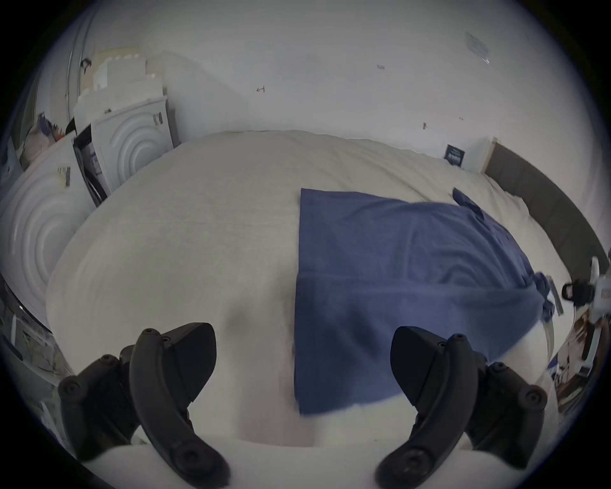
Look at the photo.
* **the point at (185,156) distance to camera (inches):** 22.1
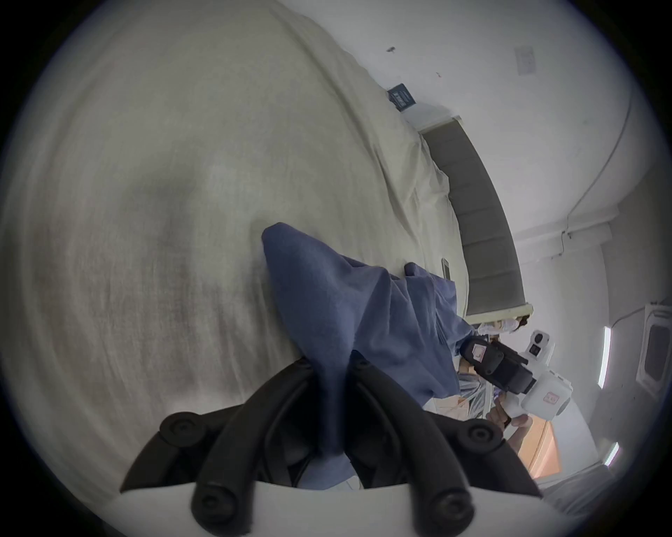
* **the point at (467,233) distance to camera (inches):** 31.5
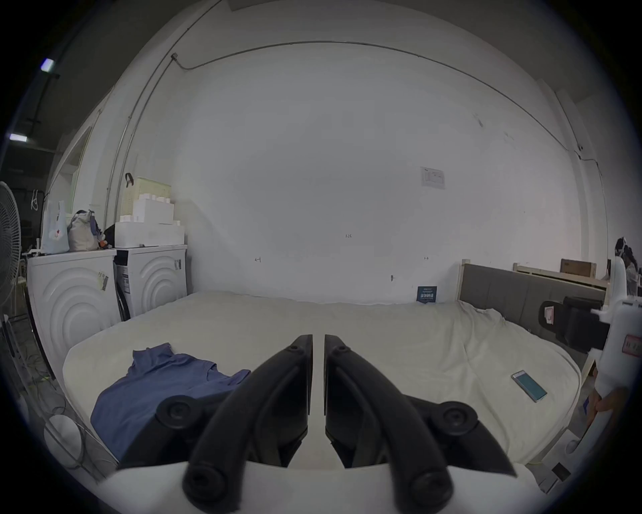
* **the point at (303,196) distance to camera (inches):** 51.7
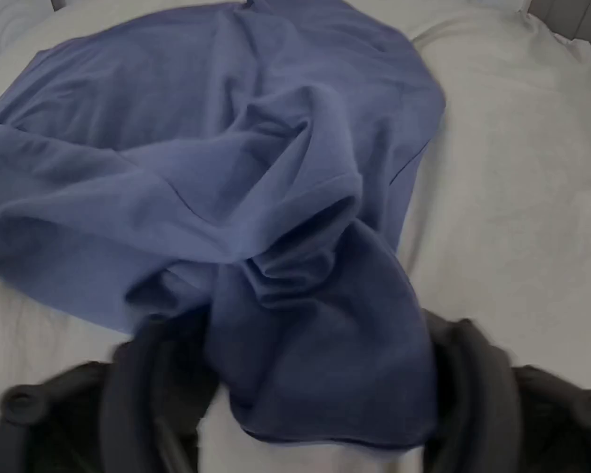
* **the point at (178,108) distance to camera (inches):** 6.5
